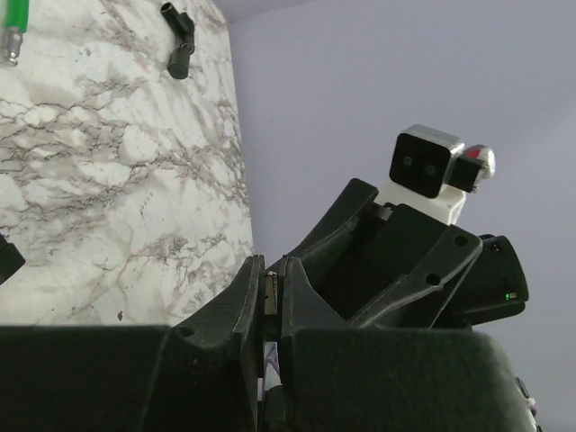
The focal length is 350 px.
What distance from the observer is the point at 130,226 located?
397mm

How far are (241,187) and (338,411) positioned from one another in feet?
2.505

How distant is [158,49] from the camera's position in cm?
50.5

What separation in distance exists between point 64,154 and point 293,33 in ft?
2.146

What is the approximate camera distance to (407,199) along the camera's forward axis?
0.260 metres

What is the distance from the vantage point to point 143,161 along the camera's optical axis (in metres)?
0.437

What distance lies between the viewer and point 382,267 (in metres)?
0.235

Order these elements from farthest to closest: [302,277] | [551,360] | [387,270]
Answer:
[551,360] > [387,270] > [302,277]

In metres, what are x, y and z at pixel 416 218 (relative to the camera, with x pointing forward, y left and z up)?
(0.239, -0.085, 0.001)

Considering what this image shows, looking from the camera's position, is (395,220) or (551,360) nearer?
(395,220)

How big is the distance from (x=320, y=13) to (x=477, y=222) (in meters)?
0.577

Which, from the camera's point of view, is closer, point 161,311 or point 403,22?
point 161,311

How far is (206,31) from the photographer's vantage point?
68.7 cm

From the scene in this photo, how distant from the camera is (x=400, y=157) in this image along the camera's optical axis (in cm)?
25.7

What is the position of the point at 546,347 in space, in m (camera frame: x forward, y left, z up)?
(0.704, -0.516, -0.257)

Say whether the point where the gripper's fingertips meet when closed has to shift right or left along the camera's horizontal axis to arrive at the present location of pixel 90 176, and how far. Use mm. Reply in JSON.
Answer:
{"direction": "left", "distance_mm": 192}

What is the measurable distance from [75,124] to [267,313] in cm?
31.7

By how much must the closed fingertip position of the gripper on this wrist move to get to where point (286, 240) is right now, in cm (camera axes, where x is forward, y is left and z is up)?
(66.4, 0.3, -2.8)

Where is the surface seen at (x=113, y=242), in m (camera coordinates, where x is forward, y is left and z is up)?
(0.368, 0.186, -0.023)

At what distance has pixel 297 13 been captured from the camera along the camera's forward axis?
2.657 ft

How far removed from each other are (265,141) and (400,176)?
0.599 m

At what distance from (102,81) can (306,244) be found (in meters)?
0.318

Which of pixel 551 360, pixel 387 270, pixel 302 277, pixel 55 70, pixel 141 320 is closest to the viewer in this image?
pixel 302 277

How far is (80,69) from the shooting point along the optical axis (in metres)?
0.350

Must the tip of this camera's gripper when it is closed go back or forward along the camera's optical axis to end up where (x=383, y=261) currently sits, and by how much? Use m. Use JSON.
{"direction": "forward", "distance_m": 0.087}

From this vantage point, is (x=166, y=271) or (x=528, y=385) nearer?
(x=166, y=271)

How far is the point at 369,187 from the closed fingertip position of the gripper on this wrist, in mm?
124
